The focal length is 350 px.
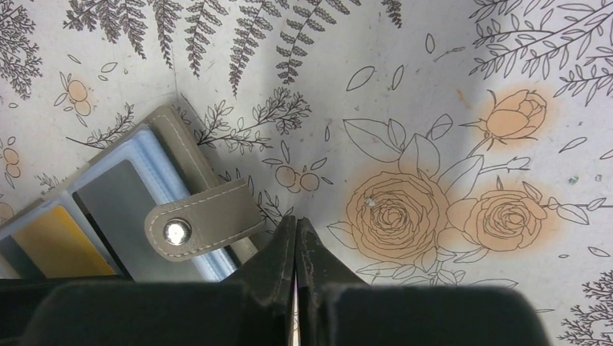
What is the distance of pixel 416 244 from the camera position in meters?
0.144

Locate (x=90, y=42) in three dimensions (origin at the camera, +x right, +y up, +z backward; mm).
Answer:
(-94, 57, -149)

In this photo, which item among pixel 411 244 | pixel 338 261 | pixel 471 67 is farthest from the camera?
pixel 411 244

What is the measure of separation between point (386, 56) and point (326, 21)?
0.082 feet

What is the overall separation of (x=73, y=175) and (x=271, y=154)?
0.095m

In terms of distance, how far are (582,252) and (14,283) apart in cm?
24.9

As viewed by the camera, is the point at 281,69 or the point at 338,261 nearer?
the point at 338,261

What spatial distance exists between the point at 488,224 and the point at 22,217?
219 millimetres

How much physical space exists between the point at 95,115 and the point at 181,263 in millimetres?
80

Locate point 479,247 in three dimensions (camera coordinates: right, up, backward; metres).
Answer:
(0.069, -0.030, -0.139)

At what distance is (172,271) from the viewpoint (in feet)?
0.508

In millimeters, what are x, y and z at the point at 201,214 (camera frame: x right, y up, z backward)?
(-38, -15, -123)

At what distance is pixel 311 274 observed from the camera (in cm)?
8.3

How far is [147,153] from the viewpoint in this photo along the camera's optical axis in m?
0.138

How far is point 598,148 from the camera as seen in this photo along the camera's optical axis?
12.0 cm

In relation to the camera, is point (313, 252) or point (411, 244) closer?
point (313, 252)

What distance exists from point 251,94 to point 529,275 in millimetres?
133

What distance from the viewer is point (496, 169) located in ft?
0.424

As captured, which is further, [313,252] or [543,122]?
[543,122]

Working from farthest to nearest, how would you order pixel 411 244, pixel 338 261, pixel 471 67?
pixel 411 244, pixel 471 67, pixel 338 261

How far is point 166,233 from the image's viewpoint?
0.391ft

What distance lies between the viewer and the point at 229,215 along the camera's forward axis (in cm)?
12.8

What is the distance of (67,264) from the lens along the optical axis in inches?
6.87
